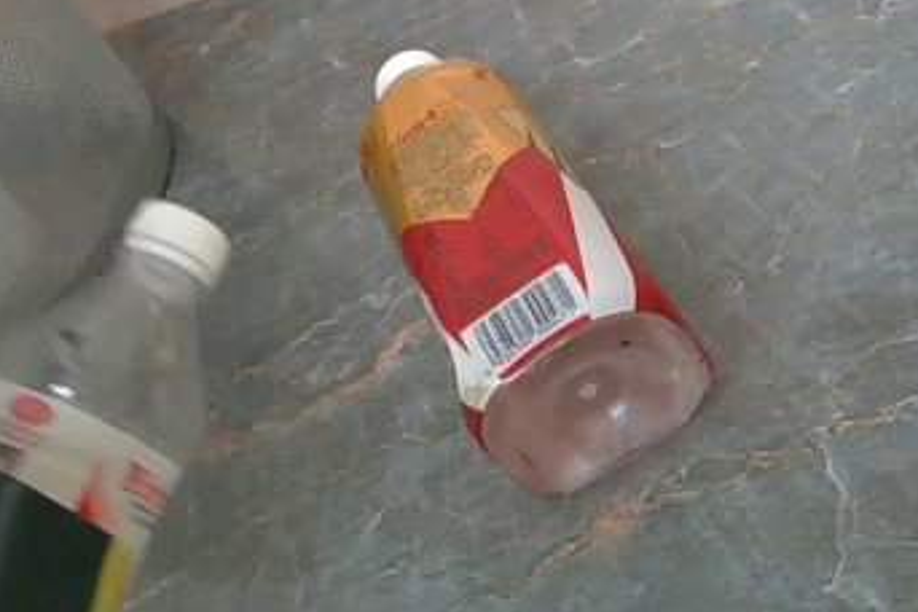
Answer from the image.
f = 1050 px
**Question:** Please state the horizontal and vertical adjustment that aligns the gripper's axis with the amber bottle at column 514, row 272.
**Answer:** Right: 0.6 in and down: 2.9 in.

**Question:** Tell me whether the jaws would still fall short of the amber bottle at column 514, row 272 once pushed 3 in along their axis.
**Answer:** Yes.

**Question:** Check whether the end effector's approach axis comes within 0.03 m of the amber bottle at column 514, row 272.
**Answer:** No.

